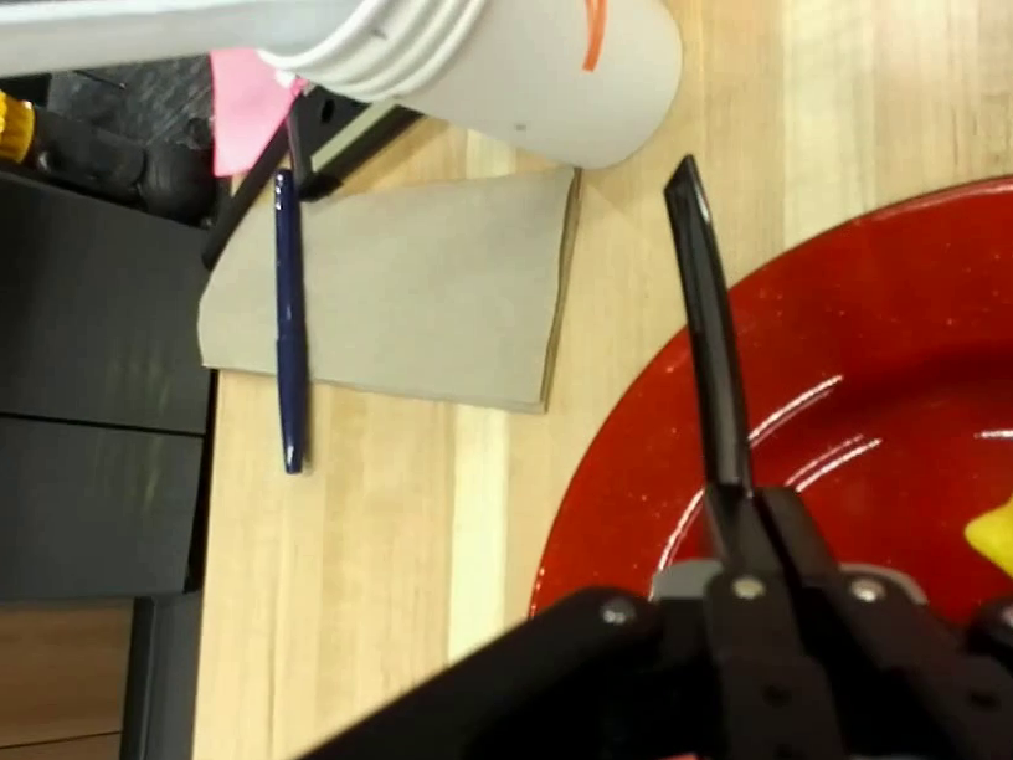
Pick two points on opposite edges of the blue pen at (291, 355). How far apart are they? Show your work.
Real size ≈ 14.0 cm
Opposite edges: (286, 170), (295, 472)
Size in pixels = sqrt((295 - 286)^2 + (472 - 170)^2) = 302 px
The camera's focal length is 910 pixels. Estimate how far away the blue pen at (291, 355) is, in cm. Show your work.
Depth = focal length * real size / size in pixels = 910 * 14.0 / 302 = 42.2 cm
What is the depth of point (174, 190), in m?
2.503
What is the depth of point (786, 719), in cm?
9.2
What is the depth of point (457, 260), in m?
0.341
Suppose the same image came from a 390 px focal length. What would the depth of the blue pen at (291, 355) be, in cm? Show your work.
Depth = focal length * real size / size in pixels = 390 * 14.0 / 302 = 18.1 cm
